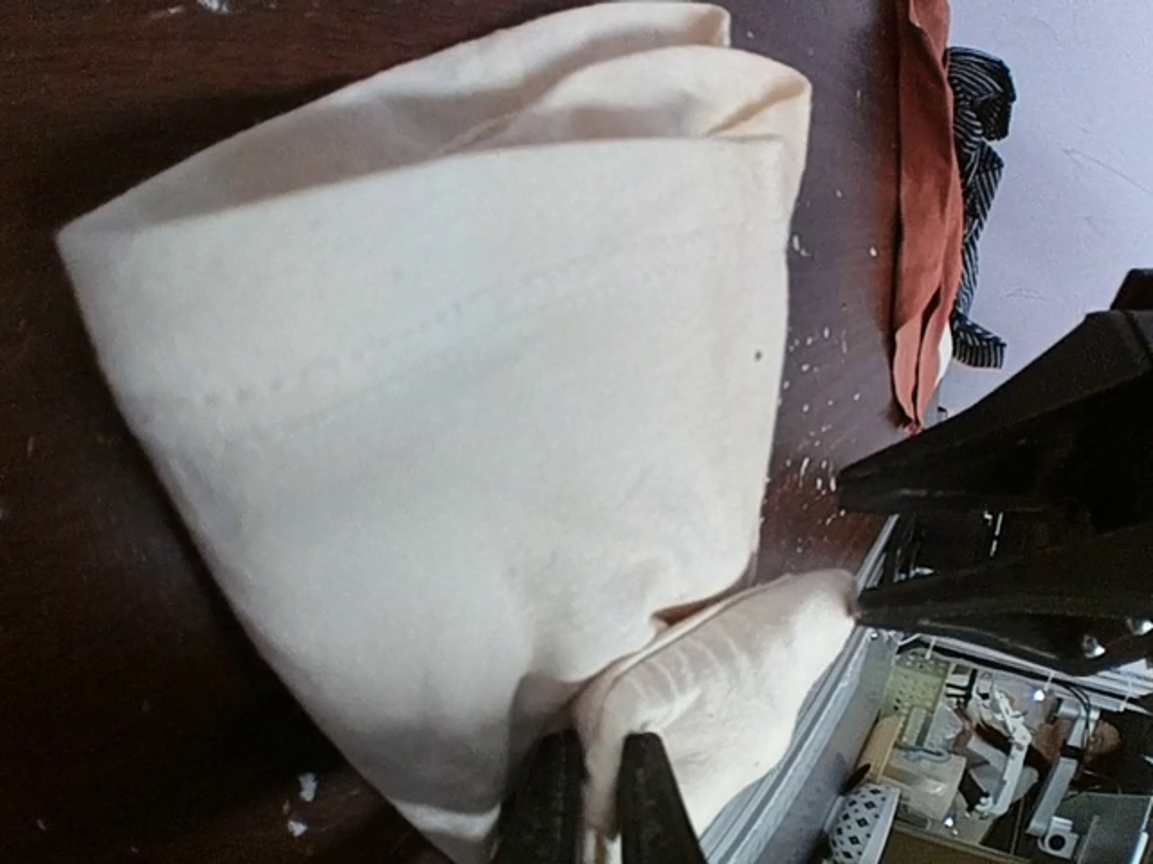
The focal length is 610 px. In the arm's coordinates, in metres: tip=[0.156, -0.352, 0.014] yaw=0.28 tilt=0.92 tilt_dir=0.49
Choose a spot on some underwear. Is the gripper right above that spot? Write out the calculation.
Underwear: at (451, 398)
Going straight down, the gripper lands at: (537, 724)
Gap right in the image ≈ -0.019 m
Gap up in the image ≈ 0.064 m
Image right, in the arm's axes = (cos(yaw), sin(yaw)) = (cos(0.28), sin(0.28)) = (0.961, 0.276)
Image up, in the arm's axes = (-sin(yaw), cos(yaw)) = (-0.276, 0.961)
Move = gap right × image right + gap up × image up = -0.019 × (0.961, 0.276) + 0.064 × (-0.276, 0.961) = (-0.036, 0.056) m
Target = tip + move = (0.156, -0.352) + (-0.036, 0.056) = (0.120, -0.296) m
Distance to move = √((-0.036)² + 0.056²) = 0.067 m
Lined up (within 0.02 m)? 0.067 ≥ 0.02, so no
